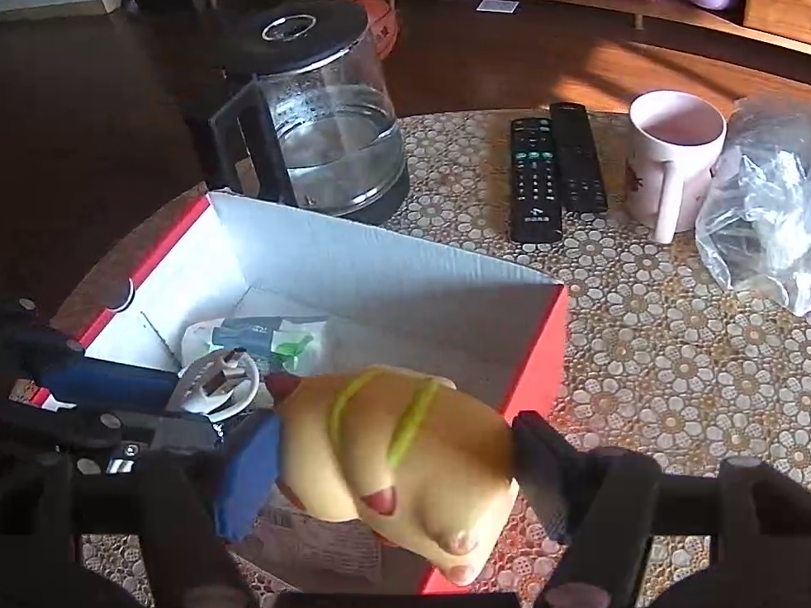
Would moving the yellow toy a bit to the left, as the camera sees it, bring it sideways closer to the pink mug? -> no
If the yellow toy and the pink mug were towed in a line straight toward the camera, would the yellow toy be in front? -> yes
Suppose the picture is shown in a mirror. Does the pink mug then appear on the right? -> no
If y counts upward from the bottom of the image, does max(y of the yellow toy, y of the pink mug) equal the y of the yellow toy? -> no
If the yellow toy were perfectly sharp in this shot, would any blur on the pink mug come from it being behind the focus or in front of the focus? -> behind the focus
If only a small patch of counter is free, is the yellow toy the worse one to put there rather than the pink mug? -> no
